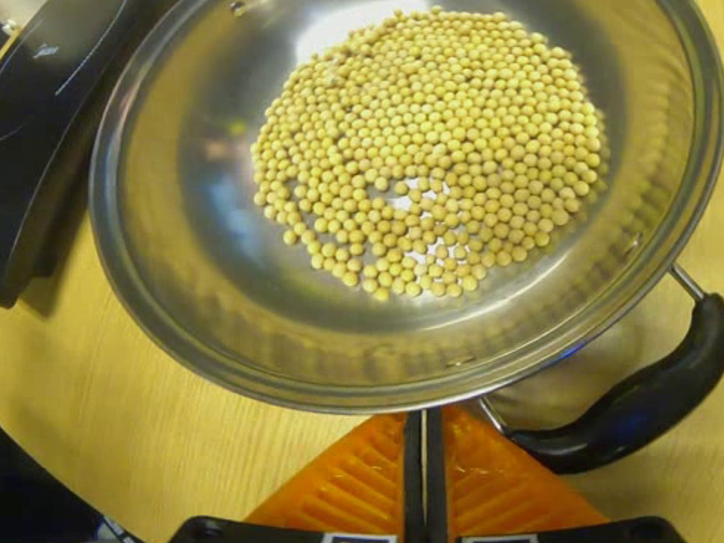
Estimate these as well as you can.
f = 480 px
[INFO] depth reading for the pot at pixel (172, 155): 20.4 cm
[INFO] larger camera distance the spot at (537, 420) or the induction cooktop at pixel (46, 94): The induction cooktop at pixel (46, 94)
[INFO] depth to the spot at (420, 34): 20.5 cm
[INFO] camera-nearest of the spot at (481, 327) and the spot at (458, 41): The spot at (481, 327)
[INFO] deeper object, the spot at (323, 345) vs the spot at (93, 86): The spot at (93, 86)
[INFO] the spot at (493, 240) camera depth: 17.6 cm
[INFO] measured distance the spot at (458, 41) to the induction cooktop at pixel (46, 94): 31.6 cm
